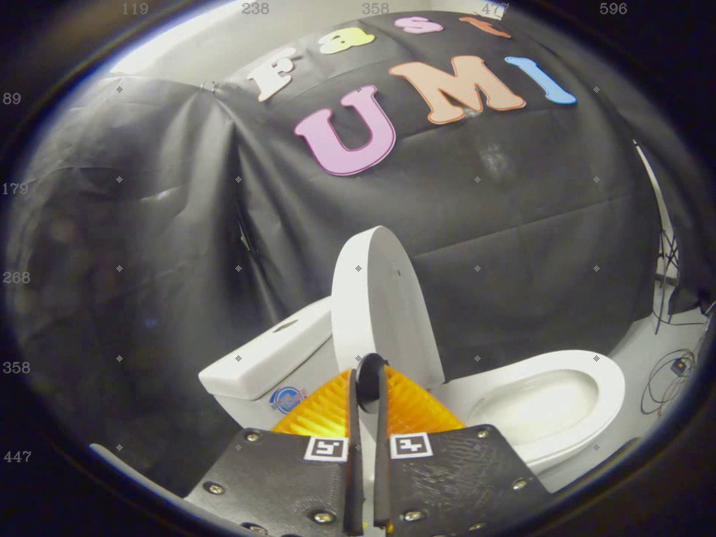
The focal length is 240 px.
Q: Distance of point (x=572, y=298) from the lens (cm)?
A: 52 centimeters
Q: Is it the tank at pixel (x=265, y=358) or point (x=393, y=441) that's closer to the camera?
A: point (x=393, y=441)
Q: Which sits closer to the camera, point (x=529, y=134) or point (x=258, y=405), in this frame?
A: point (x=258, y=405)
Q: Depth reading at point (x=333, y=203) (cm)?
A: 75 centimeters
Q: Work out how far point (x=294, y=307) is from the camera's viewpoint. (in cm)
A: 71 centimeters
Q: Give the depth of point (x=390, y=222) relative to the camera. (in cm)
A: 70 centimeters
